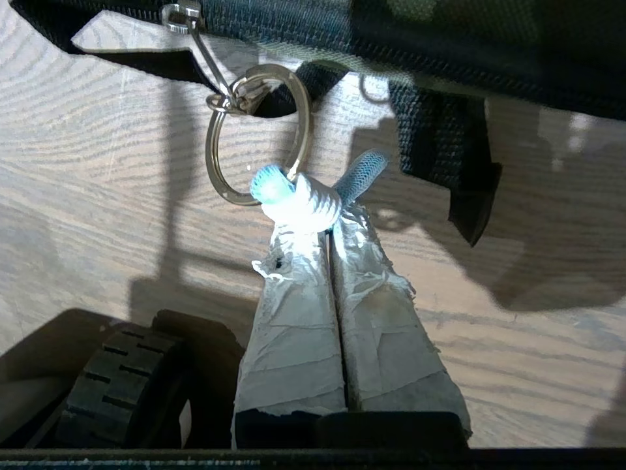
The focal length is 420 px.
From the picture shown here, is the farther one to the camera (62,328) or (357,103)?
(62,328)

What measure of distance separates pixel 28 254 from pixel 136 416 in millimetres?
221

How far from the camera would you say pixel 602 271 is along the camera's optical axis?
28.3 cm

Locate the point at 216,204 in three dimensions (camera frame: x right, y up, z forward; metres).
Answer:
(-0.076, 0.024, 0.327)

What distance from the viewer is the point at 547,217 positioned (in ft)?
0.901

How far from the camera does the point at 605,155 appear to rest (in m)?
0.252

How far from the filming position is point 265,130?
0.289 meters

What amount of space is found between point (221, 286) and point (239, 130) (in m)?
0.140

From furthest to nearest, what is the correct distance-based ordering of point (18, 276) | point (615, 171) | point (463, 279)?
point (18, 276) → point (463, 279) → point (615, 171)

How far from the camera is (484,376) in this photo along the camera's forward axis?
0.342 m

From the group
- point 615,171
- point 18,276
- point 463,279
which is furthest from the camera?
point 18,276

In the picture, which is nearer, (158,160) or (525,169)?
(525,169)

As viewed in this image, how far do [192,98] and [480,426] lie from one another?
1.159 ft

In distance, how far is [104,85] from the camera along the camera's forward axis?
0.991ft

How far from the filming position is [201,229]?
34.1cm

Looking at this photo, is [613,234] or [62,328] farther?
[62,328]

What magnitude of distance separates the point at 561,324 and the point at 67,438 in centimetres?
35.0

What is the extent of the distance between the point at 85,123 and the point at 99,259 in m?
0.129

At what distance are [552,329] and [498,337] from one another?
36 mm

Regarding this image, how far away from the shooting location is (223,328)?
38.5cm

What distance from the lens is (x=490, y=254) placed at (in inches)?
11.65

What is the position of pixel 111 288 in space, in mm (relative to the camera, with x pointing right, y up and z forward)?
(-195, -51, 398)

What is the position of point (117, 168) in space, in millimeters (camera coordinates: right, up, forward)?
(-159, 54, 333)
